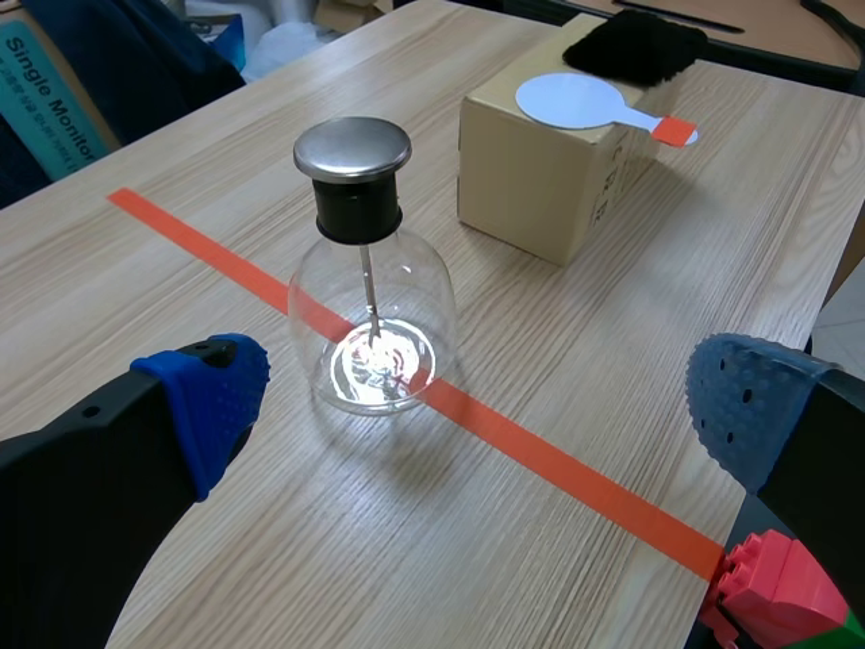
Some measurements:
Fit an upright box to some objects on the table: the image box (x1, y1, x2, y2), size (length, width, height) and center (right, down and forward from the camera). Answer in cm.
- clear glass bottle: [289, 118, 455, 415]; [8.0, 5.9, 15.4]; [-3.2, -1.3, 27.0] cm

